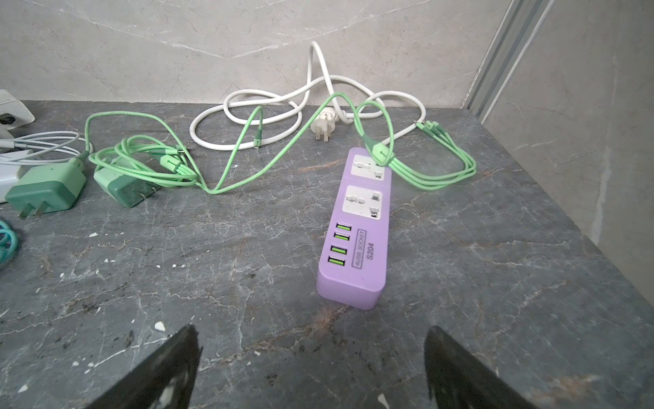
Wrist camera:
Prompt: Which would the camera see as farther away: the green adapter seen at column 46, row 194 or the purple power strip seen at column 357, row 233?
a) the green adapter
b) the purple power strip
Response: a

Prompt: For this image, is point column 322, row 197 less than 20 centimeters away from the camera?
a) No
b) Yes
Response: a

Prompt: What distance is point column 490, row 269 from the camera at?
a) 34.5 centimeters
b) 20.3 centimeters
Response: b

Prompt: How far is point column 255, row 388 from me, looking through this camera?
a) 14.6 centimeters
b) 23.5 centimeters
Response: a

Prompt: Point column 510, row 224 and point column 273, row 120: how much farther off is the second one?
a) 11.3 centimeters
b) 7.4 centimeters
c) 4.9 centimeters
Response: a

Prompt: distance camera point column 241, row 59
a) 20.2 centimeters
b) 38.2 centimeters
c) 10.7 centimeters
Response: b

